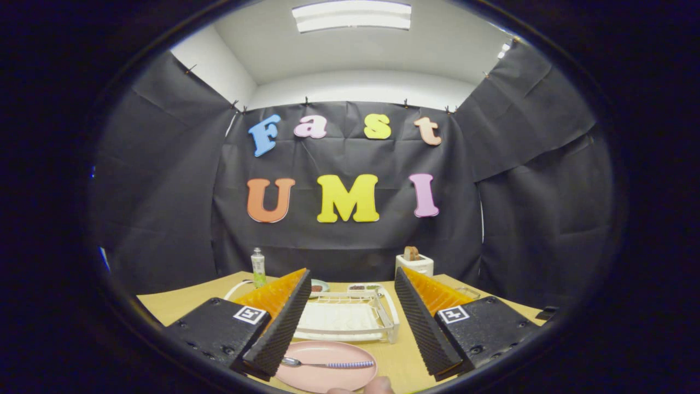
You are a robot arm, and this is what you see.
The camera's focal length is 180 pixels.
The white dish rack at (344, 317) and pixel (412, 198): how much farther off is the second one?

Around 24.1 inches.

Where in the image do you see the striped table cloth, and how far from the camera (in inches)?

Not in view.

